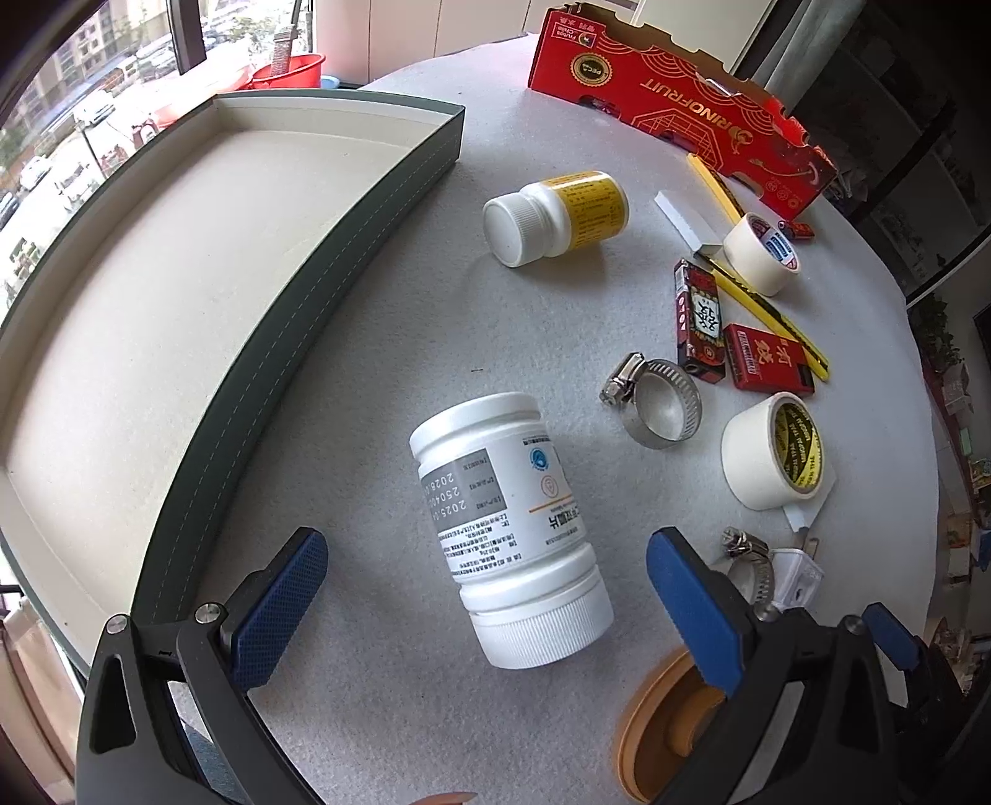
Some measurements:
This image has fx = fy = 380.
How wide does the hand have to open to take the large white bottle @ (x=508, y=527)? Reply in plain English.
That'd be about 3.7 cm.

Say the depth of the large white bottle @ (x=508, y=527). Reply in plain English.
About 8.7 cm from the camera.

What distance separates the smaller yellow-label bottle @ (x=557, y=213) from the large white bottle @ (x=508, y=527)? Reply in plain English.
~12.1 cm

